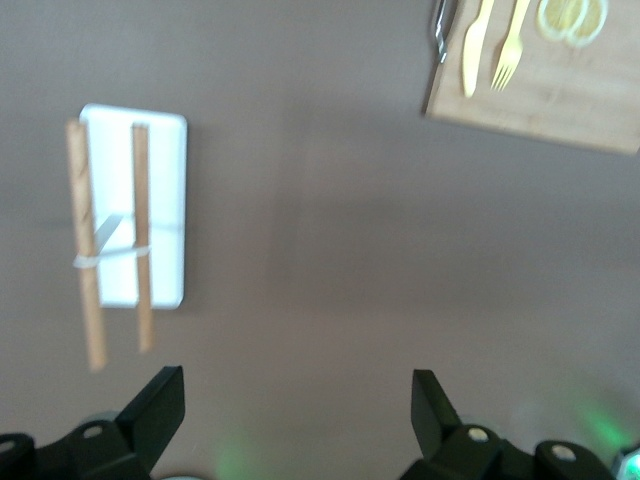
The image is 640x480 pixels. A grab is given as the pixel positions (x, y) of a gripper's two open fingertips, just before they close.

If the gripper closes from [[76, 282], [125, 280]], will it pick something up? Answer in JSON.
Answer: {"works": true}

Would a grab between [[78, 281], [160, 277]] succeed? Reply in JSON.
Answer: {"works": true}

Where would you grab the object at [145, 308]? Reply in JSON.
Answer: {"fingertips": [[69, 236], [164, 219]]}

